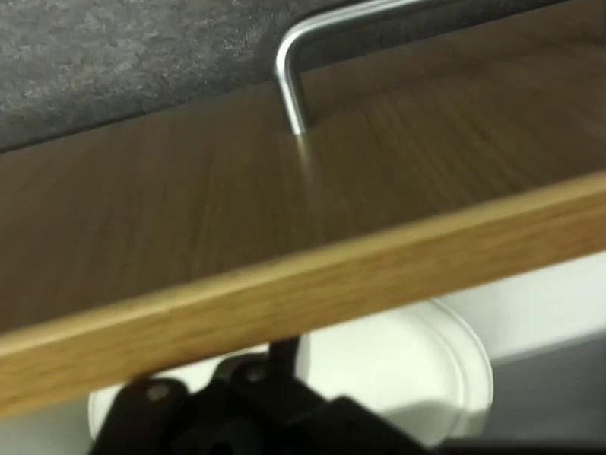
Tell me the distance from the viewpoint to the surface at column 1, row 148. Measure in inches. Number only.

37.5

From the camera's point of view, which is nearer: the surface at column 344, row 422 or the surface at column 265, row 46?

surface at column 344, row 422

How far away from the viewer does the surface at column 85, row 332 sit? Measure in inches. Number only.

4.6

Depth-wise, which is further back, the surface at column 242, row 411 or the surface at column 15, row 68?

surface at column 15, row 68

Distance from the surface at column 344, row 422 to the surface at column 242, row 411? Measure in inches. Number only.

1.1

